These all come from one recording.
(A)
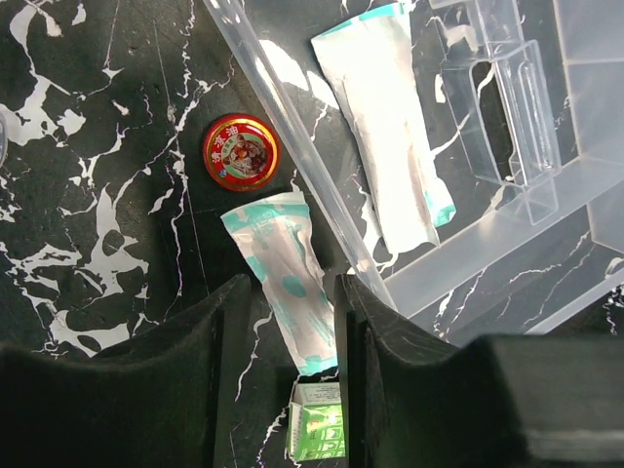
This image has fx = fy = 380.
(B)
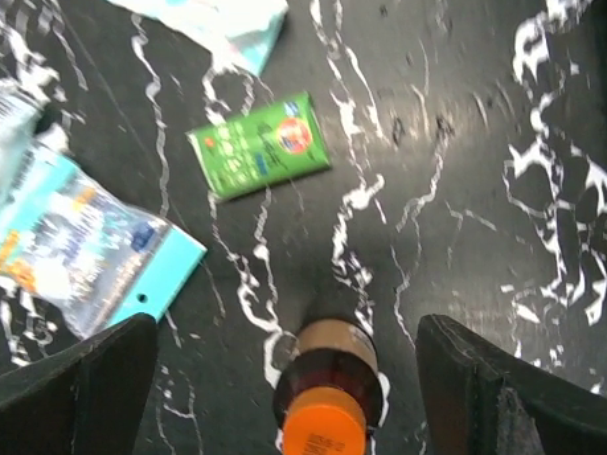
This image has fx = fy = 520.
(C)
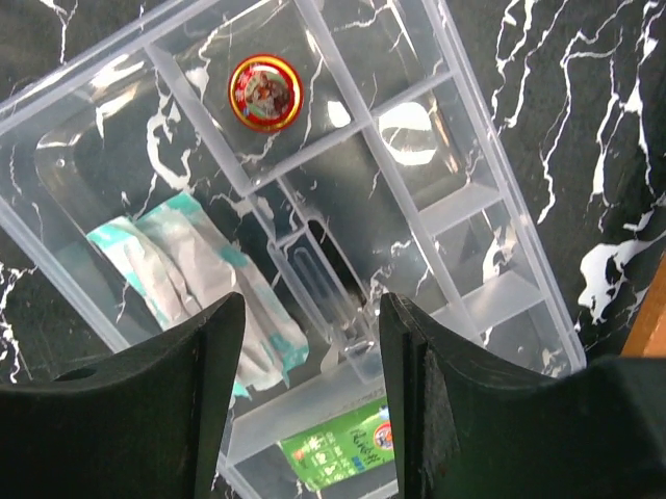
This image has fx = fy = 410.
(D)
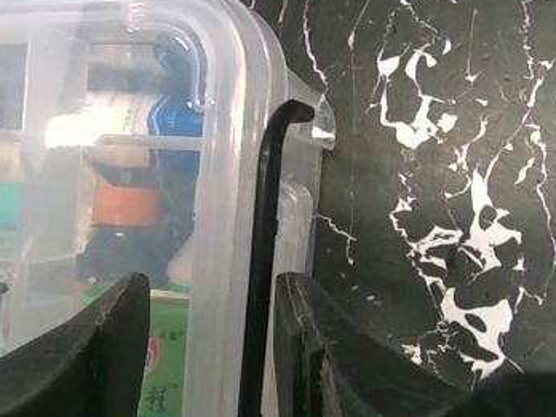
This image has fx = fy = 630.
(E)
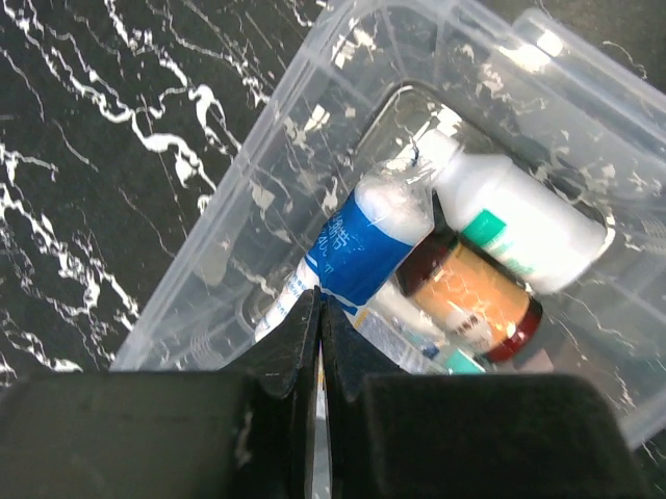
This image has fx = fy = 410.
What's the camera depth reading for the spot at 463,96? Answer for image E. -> I'd say 0.23 m.
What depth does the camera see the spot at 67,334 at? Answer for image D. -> About 0.10 m from the camera.
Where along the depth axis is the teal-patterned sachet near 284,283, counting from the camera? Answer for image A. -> The camera is 0.16 m from the teal-patterned sachet near 284,283.
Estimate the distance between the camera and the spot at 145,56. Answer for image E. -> Maybe 0.28 m.
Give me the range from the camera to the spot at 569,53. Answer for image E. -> Approximately 0.12 m.
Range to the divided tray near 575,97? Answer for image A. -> It's roughly 0.17 m from the lens.
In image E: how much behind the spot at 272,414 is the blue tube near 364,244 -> About 0.09 m.
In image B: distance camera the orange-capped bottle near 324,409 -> Estimated at 0.17 m.
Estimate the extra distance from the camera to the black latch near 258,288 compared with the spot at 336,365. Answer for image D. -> The black latch near 258,288 sits 0.06 m further back.
